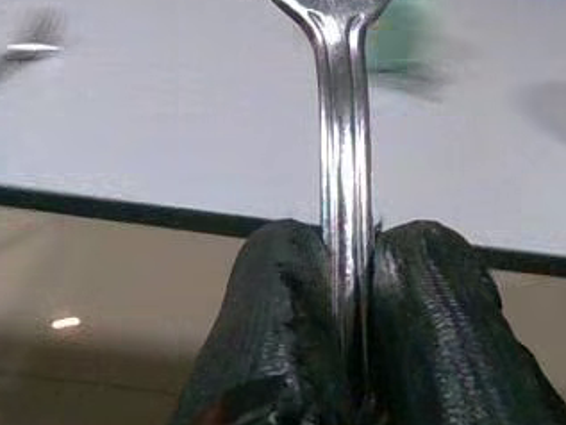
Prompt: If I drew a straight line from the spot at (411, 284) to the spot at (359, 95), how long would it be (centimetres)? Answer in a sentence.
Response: The estimated distance from the spot at (359, 95) to the spot at (411, 284) is 4.2 centimetres.

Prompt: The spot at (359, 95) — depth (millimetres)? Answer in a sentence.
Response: Seen from the camera, the spot at (359, 95) lies at a depth of 113 millimetres.

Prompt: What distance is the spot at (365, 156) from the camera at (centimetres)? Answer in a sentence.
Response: The distance from the camera to the spot at (365, 156) is 10.6 centimetres.

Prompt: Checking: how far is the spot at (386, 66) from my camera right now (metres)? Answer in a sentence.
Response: Seen from the camera, the spot at (386, 66) lies at a depth of 0.551 metres.

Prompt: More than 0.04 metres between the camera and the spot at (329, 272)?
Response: yes

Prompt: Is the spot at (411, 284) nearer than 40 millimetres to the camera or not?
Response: no

